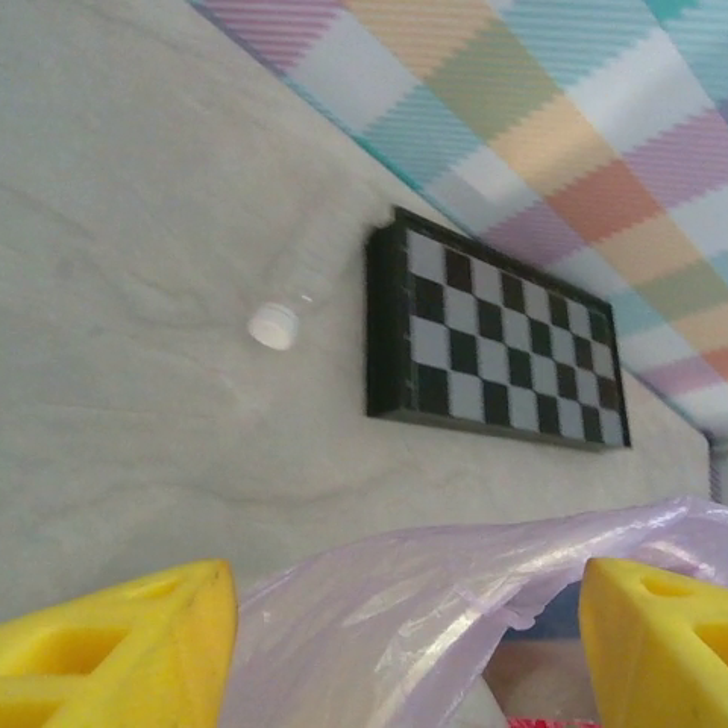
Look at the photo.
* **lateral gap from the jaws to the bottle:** 7.6 centimetres to the left
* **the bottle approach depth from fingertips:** 40.5 centimetres
